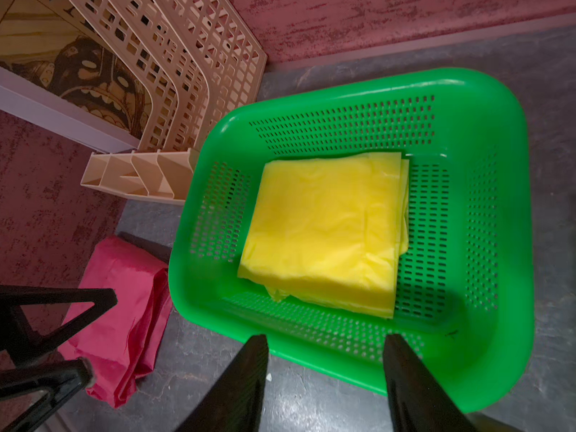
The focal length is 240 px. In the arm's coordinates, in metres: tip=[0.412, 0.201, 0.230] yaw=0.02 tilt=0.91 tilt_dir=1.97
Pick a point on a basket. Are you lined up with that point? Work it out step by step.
Basket: pixel (504, 186)
Spot straight below the gripper: (400, 325)
Gap right in the image ≈ 0.099 m
Gap up in the image ≈ 0.099 m
Image right, in the arm's axes = (cos(yaw), sin(yaw)) = (cos(0.02), sin(0.02)) = (1.000, 0.020)
Image up, in the arm's axes = (-sin(yaw), cos(yaw)) = (-0.020, 1.000)
Move = gap right × image right + gap up × image up = 0.099 × (1.000, 0.020) + 0.099 × (-0.020, 1.000) = (0.097, 0.101) m
Target = tip + move = (0.412, 0.201) + (0.097, 0.101) = (0.509, 0.302) m
Length of the move = √(0.097² + 0.101²) = 0.140 m
Lined up (within 0.02 m)? 0.140 ≥ 0.02, so no
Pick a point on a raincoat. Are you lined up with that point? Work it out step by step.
Raincoat: pixel (324, 232)
Spot straight below the gripper: (400, 325)
Gap right in the image ≈ -0.083 m
Gap up in the image ≈ 0.103 m
Image right, in the arm's axes = (cos(yaw), sin(yaw)) = (cos(0.02), sin(0.02)) = (1.000, 0.020)
Image up, in the arm's axes = (-sin(yaw), cos(yaw)) = (-0.020, 1.000)
Move = gap right × image right + gap up × image up = -0.083 × (1.000, 0.020) + 0.103 × (-0.020, 1.000) = (-0.085, 0.101) m
Target = tip + move = (0.412, 0.201) + (-0.085, 0.101) = (0.327, 0.302) m
Length of the move = √((-0.085)² + 0.101²) = 0.132 m
Lined up (within 0.02 m)? 0.132 ≥ 0.02, so no
